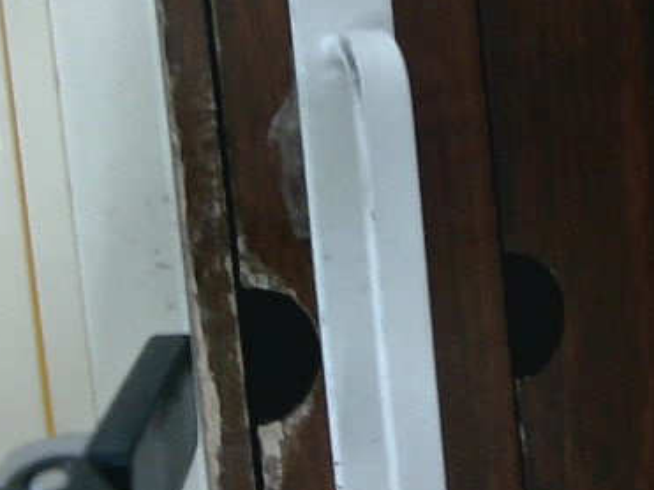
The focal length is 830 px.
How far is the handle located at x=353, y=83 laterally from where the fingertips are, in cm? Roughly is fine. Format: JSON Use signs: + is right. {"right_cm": -2}
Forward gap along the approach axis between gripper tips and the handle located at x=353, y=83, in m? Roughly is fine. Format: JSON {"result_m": 0.06}
